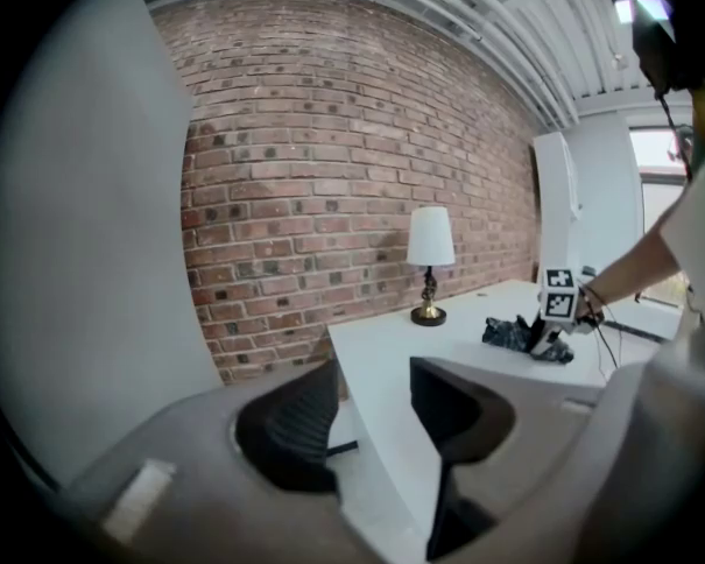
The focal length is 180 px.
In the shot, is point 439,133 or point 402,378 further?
point 439,133

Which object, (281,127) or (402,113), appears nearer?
(281,127)

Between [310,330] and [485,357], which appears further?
[310,330]

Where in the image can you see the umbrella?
[509, 332]

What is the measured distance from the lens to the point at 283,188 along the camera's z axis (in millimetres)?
467

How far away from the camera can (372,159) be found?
1.709ft

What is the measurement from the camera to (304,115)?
1.386ft

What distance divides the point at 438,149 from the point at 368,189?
15.89 inches

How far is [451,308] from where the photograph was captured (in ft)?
2.117

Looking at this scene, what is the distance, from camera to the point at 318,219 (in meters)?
0.520

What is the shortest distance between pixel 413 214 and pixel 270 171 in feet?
1.470

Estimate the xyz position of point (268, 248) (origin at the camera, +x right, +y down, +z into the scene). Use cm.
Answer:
(-24.9, -9.6, 49.4)

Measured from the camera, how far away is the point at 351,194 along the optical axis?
20.88 inches

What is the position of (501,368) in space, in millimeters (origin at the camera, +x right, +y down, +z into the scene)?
(335, 206, 302)

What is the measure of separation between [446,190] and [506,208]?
567 mm

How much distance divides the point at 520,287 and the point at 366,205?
98.3 cm

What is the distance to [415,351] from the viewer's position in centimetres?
42.8

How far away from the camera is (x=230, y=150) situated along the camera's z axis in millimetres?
390
